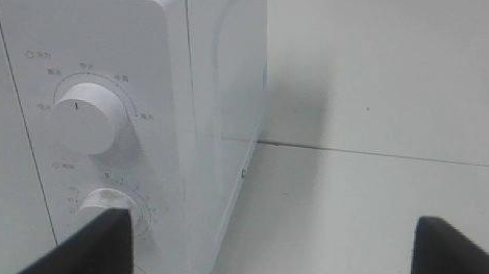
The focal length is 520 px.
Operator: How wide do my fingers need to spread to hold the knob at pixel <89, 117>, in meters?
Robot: about 0.035 m
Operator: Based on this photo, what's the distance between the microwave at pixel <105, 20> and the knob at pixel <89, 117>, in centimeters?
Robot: about 5.3 cm
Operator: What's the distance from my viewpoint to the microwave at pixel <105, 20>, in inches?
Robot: about 10.4 in
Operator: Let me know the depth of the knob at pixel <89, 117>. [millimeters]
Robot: about 278 mm
